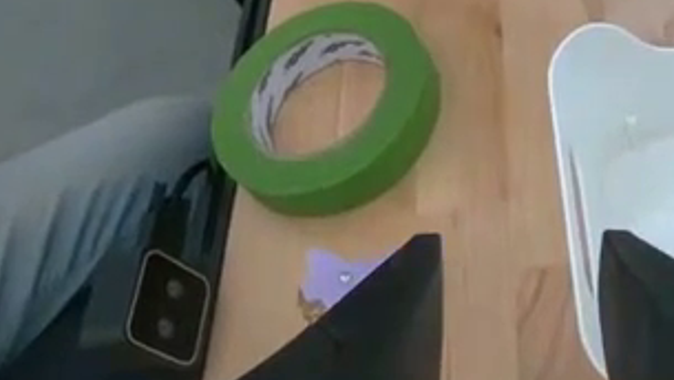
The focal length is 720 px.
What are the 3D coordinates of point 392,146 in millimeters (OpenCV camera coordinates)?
(27, -20, 333)

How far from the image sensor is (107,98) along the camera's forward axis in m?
1.95

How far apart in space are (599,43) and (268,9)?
26.0cm

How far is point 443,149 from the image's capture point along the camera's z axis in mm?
347

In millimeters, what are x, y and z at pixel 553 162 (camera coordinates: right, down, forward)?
(99, -12, 316)

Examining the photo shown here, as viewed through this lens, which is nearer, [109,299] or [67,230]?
[109,299]

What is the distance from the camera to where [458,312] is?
30.2cm

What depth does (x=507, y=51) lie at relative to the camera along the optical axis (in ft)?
1.17

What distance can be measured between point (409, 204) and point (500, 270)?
0.191 feet

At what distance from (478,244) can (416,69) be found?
0.09 m

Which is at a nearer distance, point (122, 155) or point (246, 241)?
point (246, 241)

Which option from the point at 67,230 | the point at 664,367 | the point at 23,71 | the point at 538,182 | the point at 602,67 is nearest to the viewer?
the point at 664,367

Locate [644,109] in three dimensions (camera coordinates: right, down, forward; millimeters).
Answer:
(126, -33, 275)

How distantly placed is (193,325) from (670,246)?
21.0cm

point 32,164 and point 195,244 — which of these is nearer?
point 195,244

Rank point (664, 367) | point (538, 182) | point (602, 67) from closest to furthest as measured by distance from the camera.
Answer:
point (664, 367), point (602, 67), point (538, 182)

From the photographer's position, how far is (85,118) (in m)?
1.95

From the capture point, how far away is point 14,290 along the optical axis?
2.458 feet

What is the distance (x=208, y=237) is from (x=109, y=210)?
418mm

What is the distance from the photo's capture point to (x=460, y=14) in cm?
38.4

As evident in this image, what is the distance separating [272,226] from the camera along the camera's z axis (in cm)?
37.0

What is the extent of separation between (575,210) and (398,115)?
0.13 m

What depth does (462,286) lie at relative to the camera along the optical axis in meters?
0.31
